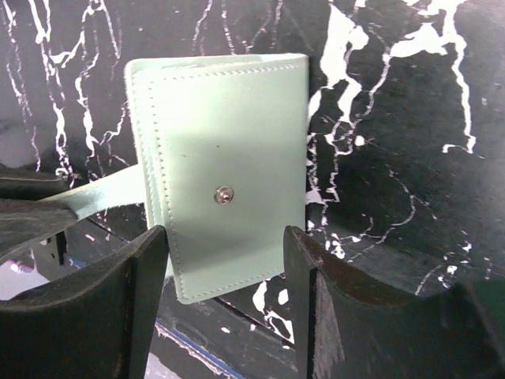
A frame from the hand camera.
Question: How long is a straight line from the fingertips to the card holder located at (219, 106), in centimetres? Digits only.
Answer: 5.4

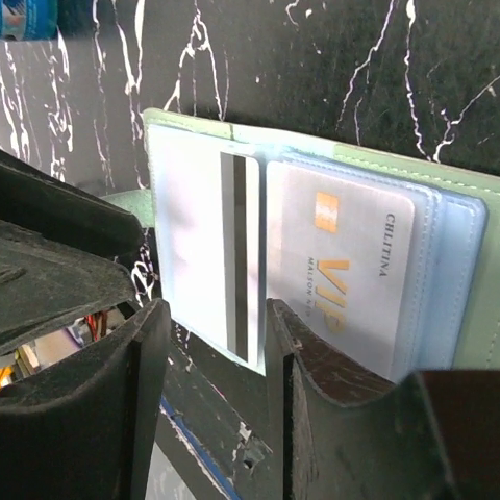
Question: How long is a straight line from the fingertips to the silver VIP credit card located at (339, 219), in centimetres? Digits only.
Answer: 5.1

